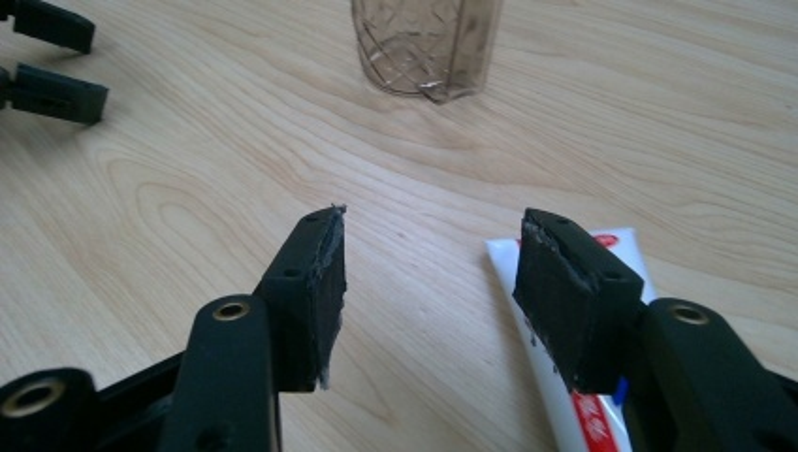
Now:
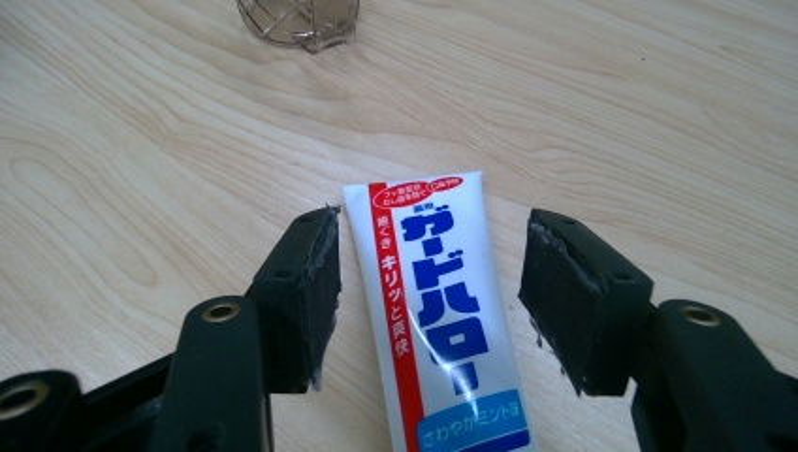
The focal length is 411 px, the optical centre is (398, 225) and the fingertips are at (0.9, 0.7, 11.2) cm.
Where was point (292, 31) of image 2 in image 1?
[416, 81]
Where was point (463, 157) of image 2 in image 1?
[603, 211]
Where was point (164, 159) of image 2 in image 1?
[298, 206]
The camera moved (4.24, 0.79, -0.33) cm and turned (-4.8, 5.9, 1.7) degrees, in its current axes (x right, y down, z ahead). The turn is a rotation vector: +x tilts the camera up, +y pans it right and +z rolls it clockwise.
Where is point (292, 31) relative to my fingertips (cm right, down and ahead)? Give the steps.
Same point in image 1: (416, 81)
Lens distortion: small
Corrected for the turn = (416, 81) rotated by (4.8, -5.9, -1.7) degrees = (369, 41)
Parallax in x = 369 - 292 = 77 px
Pixels from centre = 369 - 398 = -29 px
Depth = (focal length * move right - pixels from centre * move ahead) / parallax = (411 * 4.24 - (-29) * (-0.33)) / 77 = (1742.64 - 9.57) / 77 = 1733.07 / 77 = 22.5 cm
Right of the camera = (x - centre x) * depth / focal length = (292 - 398) * 22.5 / 411 = -5.8 cm
Down from the camera = (y - centre y) * depth / focal length = (31 - 225) * 22.5 / 411 = -10.6 cm
Offset = (right, down, depth) - fingertips = (-5.8, -10.6, 22.5) - (0.9, 0.7, 11.2) = (-6.7, -11.3, 11.3) cm
Between the fingers? no
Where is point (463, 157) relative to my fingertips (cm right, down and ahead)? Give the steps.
Same point in image 1: (603, 211)
Lens distortion: small
Corrected for the turn = (603, 211) rotated by (4.8, -5.9, -1.7) degrees = (553, 172)
Parallax in x = 553 - 463 = 90 px
Pixels from centre = 553 - 398 = 155 px
Depth = (focal length * move right - pixels from centre * move ahead) / parallax = (411 * 4.24 - 155 * (-0.33)) / 90 = (1742.64 - (-51.15)) / 90 = 1793.79 / 90 = 19.9 cm
Right of the camera = (x - centre x) * depth / focal length = (463 - 398) * 19.9 / 411 = 3.1 cm
Down from the camera = (y - centre y) * depth / focal length = (157 - 225) * 19.9 / 411 = -3.3 cm
Offset = (right, down, depth) - fingertips = (3.1, -3.3, 19.9) - (0.9, 0.7, 11.2) = (2.2, -4.0, 8.7) cm
Between the fingers? no
